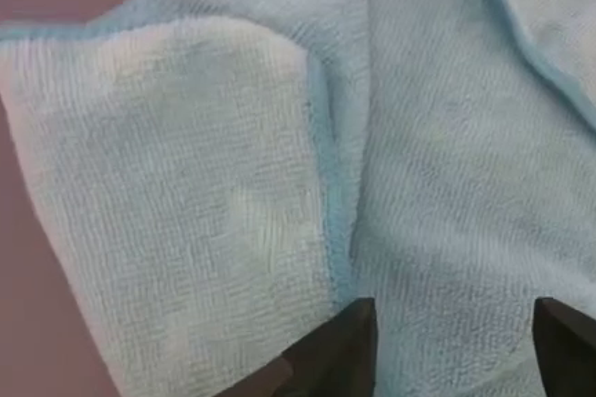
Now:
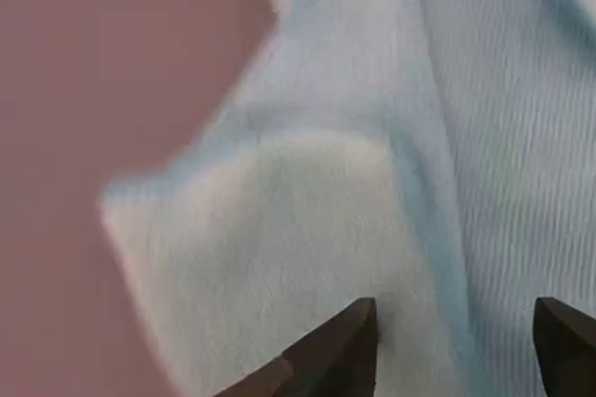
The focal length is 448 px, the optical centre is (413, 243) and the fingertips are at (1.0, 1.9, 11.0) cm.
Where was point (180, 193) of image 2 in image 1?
[85, 49]
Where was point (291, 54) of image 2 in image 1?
out of view
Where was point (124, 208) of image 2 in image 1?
[17, 52]
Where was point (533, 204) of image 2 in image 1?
[433, 143]
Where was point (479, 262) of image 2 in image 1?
[377, 182]
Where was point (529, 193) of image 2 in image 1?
[431, 133]
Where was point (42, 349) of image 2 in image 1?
out of view
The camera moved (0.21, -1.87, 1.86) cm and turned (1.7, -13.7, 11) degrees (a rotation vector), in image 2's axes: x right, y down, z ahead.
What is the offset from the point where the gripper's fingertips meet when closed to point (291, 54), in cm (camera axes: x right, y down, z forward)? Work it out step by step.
Match in image 1: out of view, so can't triangulate
Depth ≈ 13.5 cm
Right of the camera = (x - centre x) · depth / focal length = (291 - 413) · 13.5 / 448 = -3.7 cm
Down from the camera = (y - centre y) · depth / focal length = (54 - 243) · 13.5 / 448 = -5.7 cm
From the fingertips = (right, down, depth) - fingertips = (-3.7, -5.7, 13.5) - (1.0, 1.9, 11.0) = (-4.7, -7.6, 2.5) cm
If I closed now, would that point be between the fingertips? no
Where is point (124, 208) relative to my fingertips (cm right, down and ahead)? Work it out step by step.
Match in image 1: (17, 52)
Lens distortion: small
Corrected for the turn = (17, 52) rotated by (-1.7, 13.7, -11) degrees = (158, 153)
Parallax in y = 153 - 208 = -55 px
Pixels from centre = 153 - 243 = -90 px
Depth = (focal length · move down - pixels from centre · move ahead) / parallax = (448 · (-1.87) - (-90) · 1.86) / (-55) = (-837.76 - (-167.4)) / (-55) = -670.36 / (-55) = 12.2 cm
Right of the camera = (x - centre x) · depth / focal length = (124 - 413) · 12.2 / 448 = -7.9 cm
Down from the camera = (y - centre y) · depth / focal length = (208 - 243) · 12.2 / 448 = -1.0 cm
From the fingertips = (right, down, depth) - fingertips = (-7.9, -1.0, 12.2) - (1.0, 1.9, 11.0) = (-8.9, -2.9, 1.2) cm
If I closed now, would that point be between the fingertips? no
